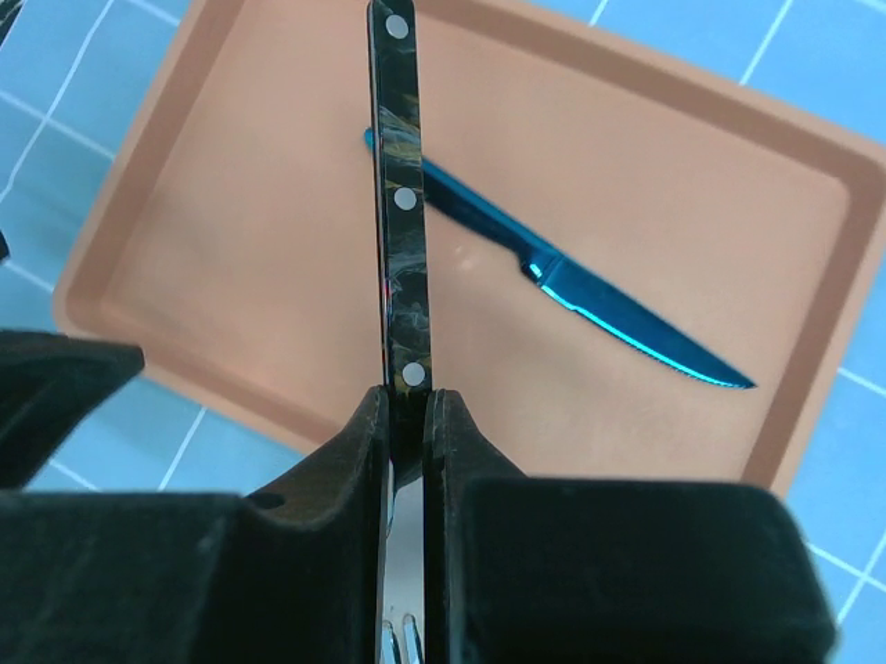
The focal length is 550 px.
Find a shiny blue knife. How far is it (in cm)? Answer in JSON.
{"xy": [548, 269], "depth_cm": 25.8}
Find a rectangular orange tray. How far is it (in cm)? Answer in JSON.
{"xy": [730, 208], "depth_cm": 25.6}
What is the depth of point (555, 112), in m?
0.267
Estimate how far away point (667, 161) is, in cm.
26.0
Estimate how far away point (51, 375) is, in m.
0.160
